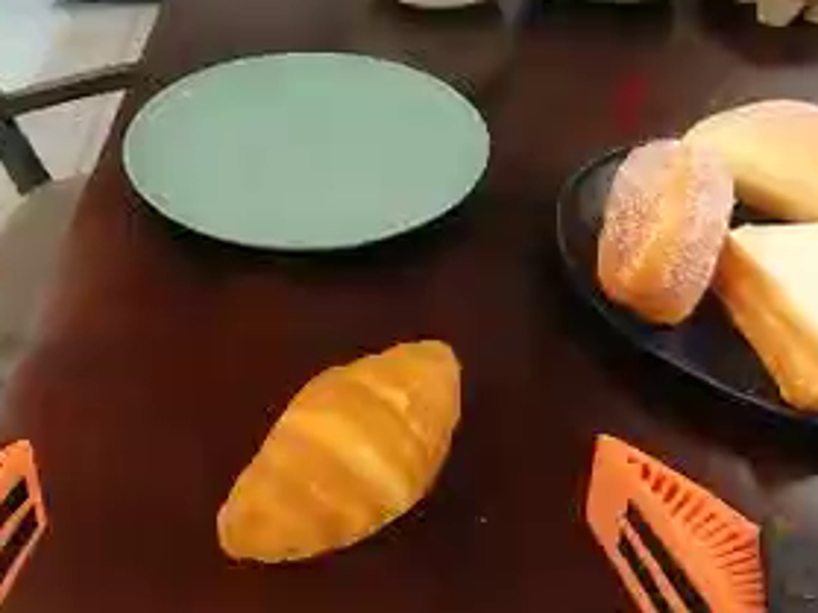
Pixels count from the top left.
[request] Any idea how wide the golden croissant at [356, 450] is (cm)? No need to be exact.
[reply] Maybe 6 centimetres.
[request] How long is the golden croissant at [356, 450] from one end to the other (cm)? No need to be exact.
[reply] Around 12 centimetres, longest side.
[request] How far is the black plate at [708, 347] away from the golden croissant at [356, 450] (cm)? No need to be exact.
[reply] Estimated: 21 centimetres.
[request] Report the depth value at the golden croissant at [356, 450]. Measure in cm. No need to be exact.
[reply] The depth is 28 centimetres.
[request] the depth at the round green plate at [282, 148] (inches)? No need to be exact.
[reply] Its depth is about 20 inches.
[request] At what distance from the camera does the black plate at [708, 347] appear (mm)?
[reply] Depth: 371 millimetres.
